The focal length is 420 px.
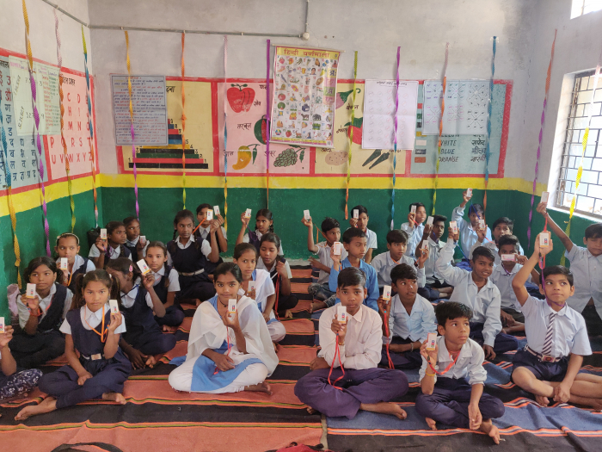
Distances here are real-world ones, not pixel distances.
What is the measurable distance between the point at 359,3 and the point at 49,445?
15.5ft

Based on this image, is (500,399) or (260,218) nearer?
(500,399)

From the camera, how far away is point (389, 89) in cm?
478

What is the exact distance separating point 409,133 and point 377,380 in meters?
3.29

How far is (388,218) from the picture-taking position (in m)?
5.06

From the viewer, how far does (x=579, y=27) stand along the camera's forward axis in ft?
12.9

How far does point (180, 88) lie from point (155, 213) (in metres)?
1.44

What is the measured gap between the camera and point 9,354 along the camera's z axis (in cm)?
238

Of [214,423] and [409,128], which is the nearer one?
[214,423]

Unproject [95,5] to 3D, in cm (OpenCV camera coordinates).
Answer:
(-216, -232, 441)

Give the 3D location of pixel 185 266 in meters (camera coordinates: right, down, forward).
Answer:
(-1.05, 0.37, 3.81)

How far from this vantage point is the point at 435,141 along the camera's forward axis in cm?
495

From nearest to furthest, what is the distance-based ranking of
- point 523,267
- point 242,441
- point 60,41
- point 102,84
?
1. point 242,441
2. point 523,267
3. point 60,41
4. point 102,84

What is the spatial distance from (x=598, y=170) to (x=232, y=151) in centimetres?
368

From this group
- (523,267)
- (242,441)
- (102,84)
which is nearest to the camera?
(242,441)

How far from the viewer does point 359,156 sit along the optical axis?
16.2 feet

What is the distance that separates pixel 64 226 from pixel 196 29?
2462 millimetres

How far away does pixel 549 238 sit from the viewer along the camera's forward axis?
2.47m

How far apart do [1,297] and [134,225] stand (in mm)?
1252

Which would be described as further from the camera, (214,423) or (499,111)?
(499,111)

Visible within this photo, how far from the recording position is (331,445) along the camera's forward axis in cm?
207

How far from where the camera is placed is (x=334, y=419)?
7.43 ft

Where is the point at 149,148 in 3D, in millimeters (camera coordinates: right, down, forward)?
(-1713, -873, 4730)
